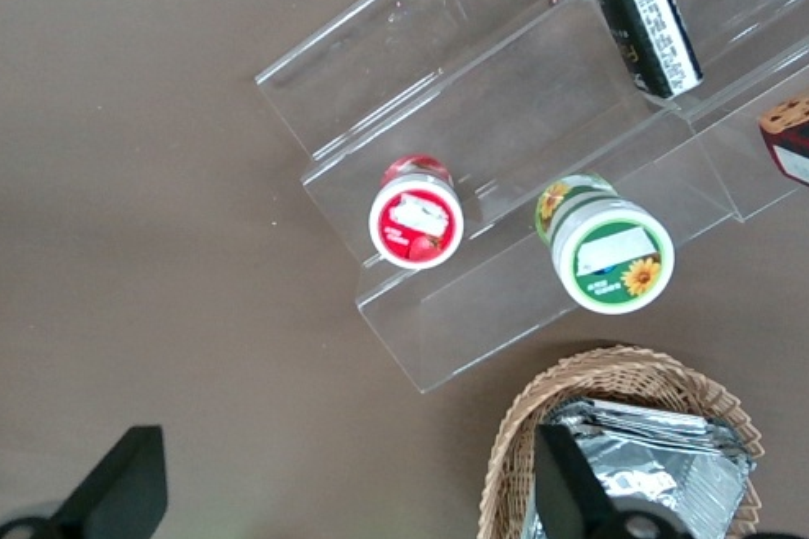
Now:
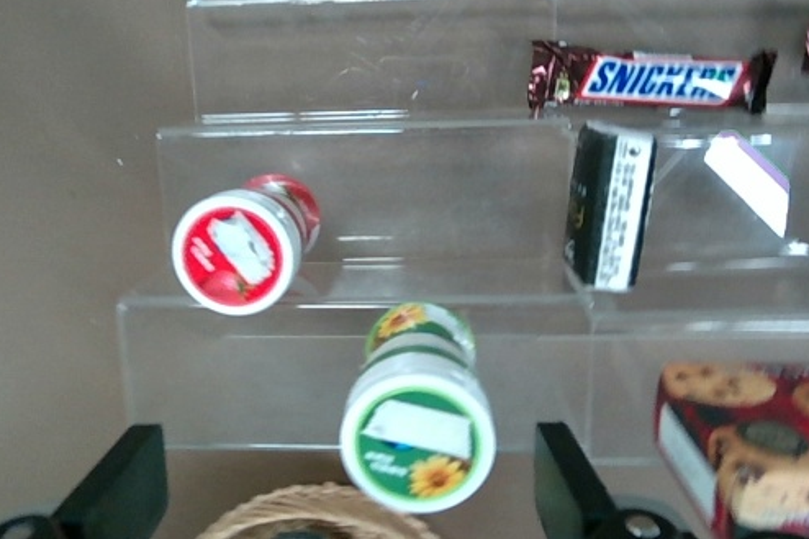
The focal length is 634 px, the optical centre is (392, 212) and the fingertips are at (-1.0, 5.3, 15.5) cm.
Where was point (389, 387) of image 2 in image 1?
[576, 238]
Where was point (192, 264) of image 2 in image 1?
[393, 247]
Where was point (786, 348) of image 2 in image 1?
out of view
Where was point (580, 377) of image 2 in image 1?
[701, 165]
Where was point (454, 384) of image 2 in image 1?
[616, 210]
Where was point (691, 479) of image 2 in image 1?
out of view
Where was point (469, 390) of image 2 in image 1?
[629, 208]
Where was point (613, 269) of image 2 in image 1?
[680, 75]
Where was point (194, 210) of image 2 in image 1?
[373, 211]
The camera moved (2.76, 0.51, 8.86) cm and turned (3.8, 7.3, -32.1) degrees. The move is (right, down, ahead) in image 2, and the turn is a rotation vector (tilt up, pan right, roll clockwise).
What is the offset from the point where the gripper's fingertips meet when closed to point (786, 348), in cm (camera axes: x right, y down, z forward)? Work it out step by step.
Match in image 1: out of view, so can't triangulate
Depth by eye ≈ 30.0 cm
Right of the camera ≈ 18.9 cm
Down from the camera ≈ 6.5 cm
From the fingertips = (right, down, depth) - fingertips = (18.9, 6.5, 30.0) - (-1.0, 5.3, 15.5) = (19.9, 1.2, 14.5) cm
Would closing now pinch that exact spot? no
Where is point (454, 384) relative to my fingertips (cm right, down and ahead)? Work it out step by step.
Match in image 1: (616, 210)
Lens distortion: small
Corrected for the turn = (616, 210) rotated by (-3.8, -7.3, 32.1) degrees = (491, 344)
Parallax in y = 344 - 384 = -40 px
Pixels from centre = 344 - 212 = 132 px
Depth = (focal length * move down - pixels from centre * move ahead) / parallax = (634 * 0.51 - 132 * 8.86) / (-40) = (323.34 - 1169.52) / (-40) = -846.18 / (-40) = 21.2 cm
Right of the camera = (x - centre x) * depth / focal length = (454 - 392) * 21.2 / 634 = 2.1 cm
Down from the camera = (y - centre y) * depth / focal length = (384 - 212) * 21.2 / 634 = 5.8 cm
From the fingertips = (right, down, depth) - fingertips = (2.1, 5.8, 21.2) - (-1.0, 5.3, 15.5) = (3.1, 0.5, 5.7) cm
Would closing now pinch that exact spot? no
